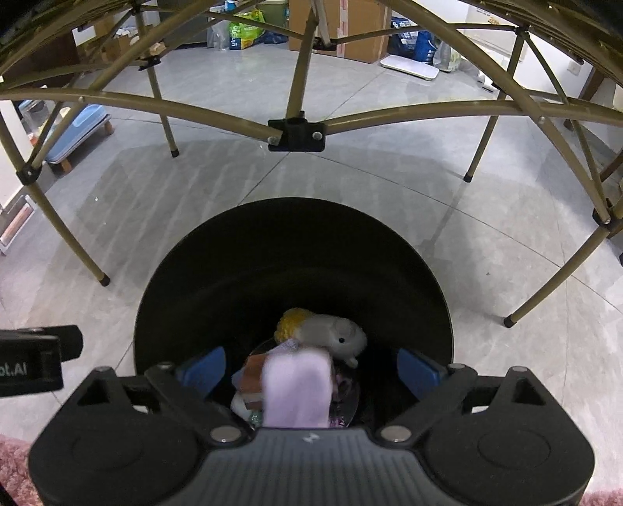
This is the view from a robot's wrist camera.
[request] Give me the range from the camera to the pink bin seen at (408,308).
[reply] no pink bin in view
